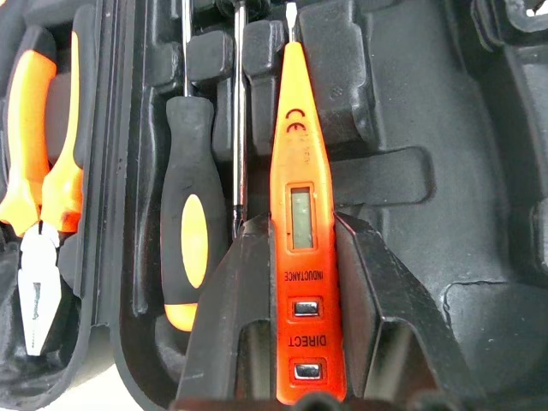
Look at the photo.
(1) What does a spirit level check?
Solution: A spirit level checks whether a surface is level or upright.
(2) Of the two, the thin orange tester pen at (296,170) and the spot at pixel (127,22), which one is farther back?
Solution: the spot at pixel (127,22)
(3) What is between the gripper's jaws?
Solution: An orange tester pen is between the gripper's two black jaws.
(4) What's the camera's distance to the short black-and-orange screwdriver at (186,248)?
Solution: around 11.0cm
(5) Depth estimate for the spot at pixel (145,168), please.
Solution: around 12.2cm
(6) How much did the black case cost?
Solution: I can't tell the case's price from the photo.
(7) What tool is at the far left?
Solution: Orange-and-black handled pliers.
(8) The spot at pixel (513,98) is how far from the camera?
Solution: around 9.0cm
